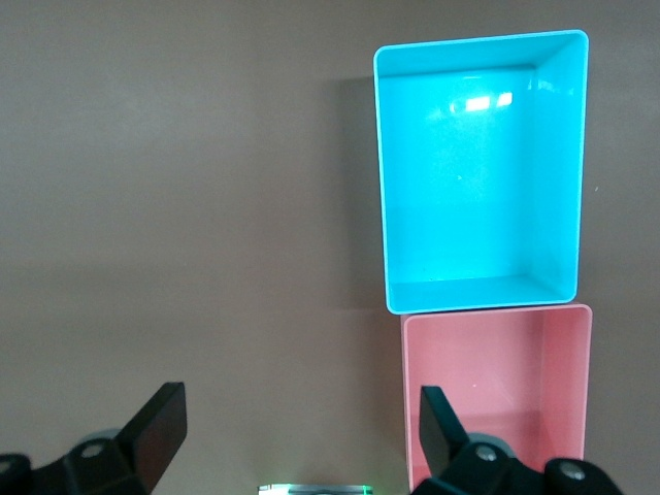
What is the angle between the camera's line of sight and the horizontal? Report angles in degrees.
79°
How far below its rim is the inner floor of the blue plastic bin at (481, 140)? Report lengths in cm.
10.0 centimeters
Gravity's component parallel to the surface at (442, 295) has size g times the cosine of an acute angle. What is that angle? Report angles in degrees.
4°
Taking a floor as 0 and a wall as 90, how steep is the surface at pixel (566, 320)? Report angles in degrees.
84°
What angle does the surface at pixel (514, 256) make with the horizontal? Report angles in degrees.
0°
